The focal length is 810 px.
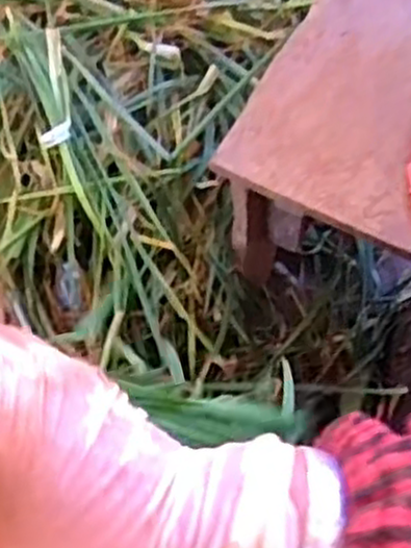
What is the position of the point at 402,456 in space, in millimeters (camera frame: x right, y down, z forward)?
(62, 58, 250)

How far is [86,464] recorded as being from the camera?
25.2 centimetres

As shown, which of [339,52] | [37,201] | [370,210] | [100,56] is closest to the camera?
[370,210]

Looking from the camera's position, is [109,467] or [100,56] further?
[100,56]

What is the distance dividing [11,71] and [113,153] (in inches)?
5.64

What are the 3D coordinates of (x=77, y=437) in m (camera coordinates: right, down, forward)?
(-0.041, 0.052, 0.258)

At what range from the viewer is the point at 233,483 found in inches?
10.23

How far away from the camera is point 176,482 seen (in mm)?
262

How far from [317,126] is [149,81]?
24.7 cm

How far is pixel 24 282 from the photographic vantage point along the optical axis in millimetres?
808

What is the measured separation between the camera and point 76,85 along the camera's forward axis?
0.827 m

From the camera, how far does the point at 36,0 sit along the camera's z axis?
3.005ft

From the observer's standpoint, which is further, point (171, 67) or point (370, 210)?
point (171, 67)

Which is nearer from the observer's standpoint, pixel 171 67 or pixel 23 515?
pixel 23 515

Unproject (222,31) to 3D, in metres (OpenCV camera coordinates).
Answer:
(0.019, -0.258, 0.912)

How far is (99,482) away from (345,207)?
0.419 metres

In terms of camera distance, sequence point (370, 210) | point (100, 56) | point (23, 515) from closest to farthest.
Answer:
point (23, 515) → point (370, 210) → point (100, 56)

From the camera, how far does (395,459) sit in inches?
9.81

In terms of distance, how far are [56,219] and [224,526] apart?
56.8 centimetres

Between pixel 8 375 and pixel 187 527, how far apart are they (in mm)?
77

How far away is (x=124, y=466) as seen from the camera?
10.17 inches

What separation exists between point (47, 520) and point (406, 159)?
479mm

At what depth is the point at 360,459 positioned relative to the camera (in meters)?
0.260
